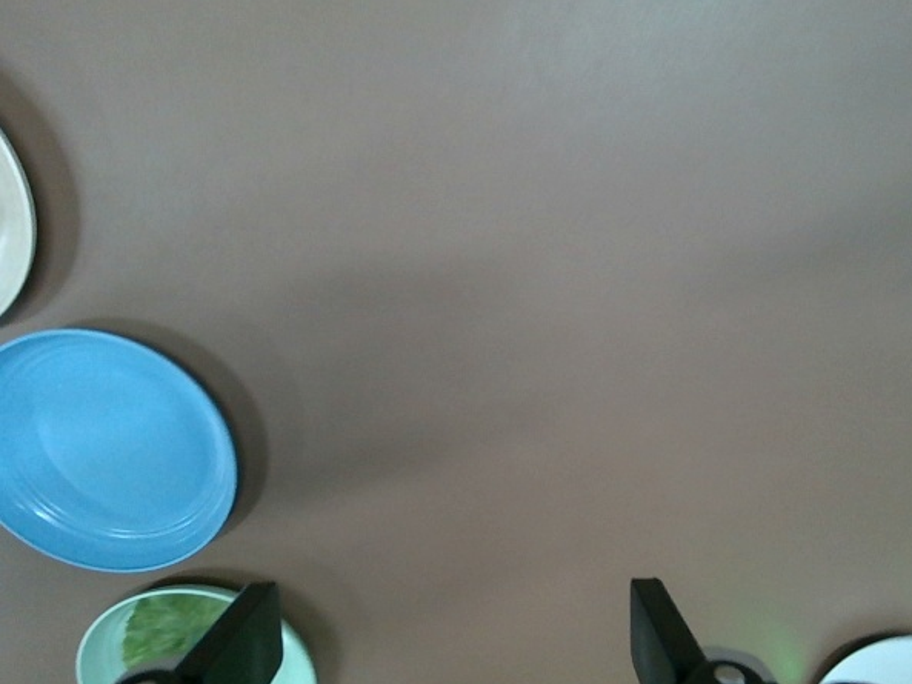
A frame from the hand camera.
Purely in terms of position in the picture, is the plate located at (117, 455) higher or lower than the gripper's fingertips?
higher
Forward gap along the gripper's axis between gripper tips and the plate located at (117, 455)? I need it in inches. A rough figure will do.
~11 in
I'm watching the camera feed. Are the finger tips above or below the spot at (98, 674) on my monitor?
above
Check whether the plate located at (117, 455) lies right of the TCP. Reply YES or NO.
NO
